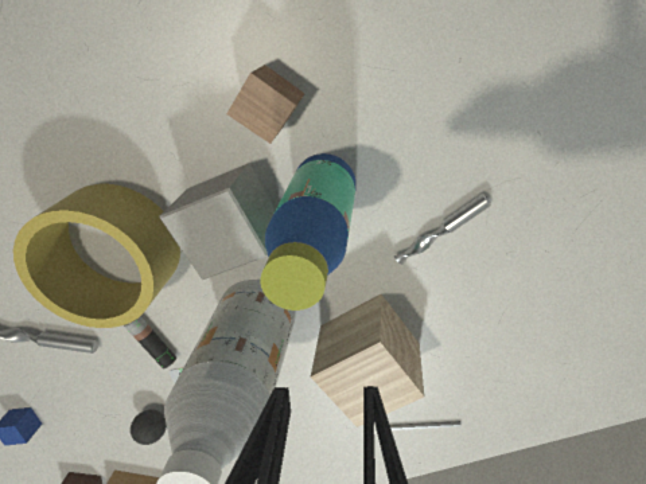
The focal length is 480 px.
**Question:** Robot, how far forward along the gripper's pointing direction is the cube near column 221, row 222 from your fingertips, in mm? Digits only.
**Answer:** 178

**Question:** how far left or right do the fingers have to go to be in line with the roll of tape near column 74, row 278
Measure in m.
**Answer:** 0.207 to the left

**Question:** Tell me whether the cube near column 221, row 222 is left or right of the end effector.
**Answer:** left

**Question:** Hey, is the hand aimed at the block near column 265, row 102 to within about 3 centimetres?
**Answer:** no

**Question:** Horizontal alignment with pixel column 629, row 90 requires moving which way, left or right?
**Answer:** right

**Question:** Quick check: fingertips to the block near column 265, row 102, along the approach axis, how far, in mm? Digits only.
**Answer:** 193

